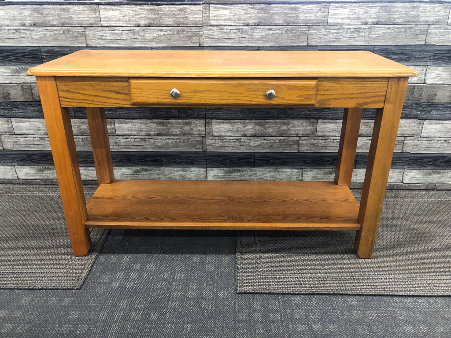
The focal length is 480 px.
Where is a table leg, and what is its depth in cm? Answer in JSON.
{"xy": [379, 165], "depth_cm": 157.1}
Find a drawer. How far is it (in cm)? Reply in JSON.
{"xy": [223, 92], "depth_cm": 146.4}
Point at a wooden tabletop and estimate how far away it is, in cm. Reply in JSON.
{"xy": [219, 64], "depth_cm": 152.7}
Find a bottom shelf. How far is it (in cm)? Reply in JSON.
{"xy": [223, 204], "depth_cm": 181.2}
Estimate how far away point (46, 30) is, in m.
1.907
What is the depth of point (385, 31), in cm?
188.2
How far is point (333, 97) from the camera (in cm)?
148.0
